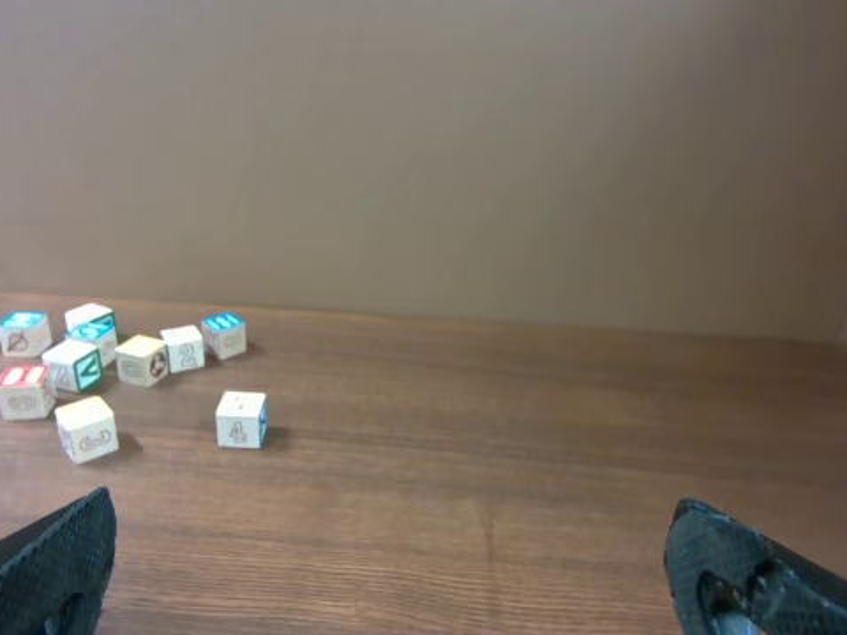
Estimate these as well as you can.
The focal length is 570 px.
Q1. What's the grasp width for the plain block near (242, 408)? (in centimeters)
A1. 3.5 cm.

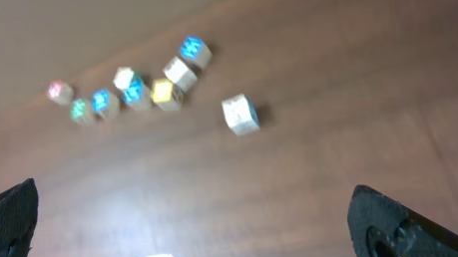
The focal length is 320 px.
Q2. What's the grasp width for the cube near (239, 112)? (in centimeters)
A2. 3.7 cm.

